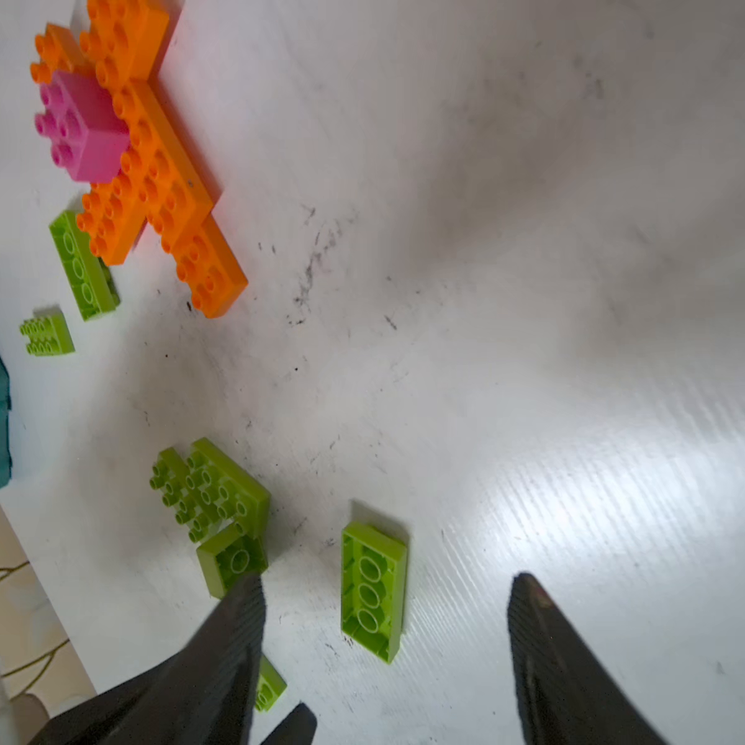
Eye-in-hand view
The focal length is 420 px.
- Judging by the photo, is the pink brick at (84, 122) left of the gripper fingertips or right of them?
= left
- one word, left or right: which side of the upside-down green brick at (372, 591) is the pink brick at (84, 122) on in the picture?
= left
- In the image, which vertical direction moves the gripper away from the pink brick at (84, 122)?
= down
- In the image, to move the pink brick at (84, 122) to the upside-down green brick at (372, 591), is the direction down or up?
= down
